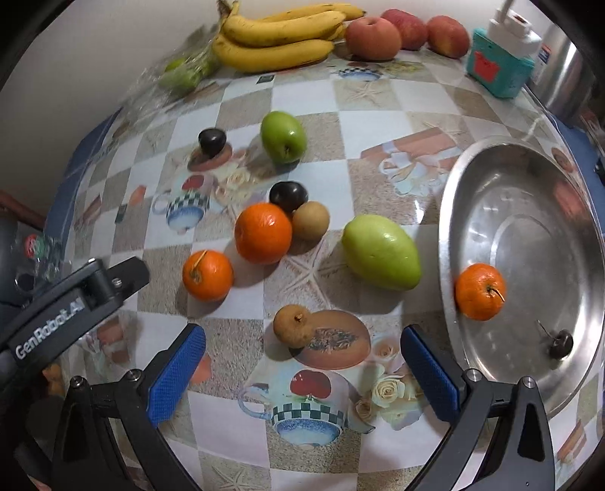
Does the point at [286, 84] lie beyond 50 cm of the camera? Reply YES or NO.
NO.

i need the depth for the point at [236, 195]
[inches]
Depth: 7.3 in.

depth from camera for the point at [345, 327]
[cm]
About 14.5 cm.

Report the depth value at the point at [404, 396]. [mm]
I'd say 124 mm.

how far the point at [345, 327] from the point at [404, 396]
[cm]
Estimated: 6.5 cm.

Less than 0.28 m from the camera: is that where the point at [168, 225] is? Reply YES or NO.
YES.

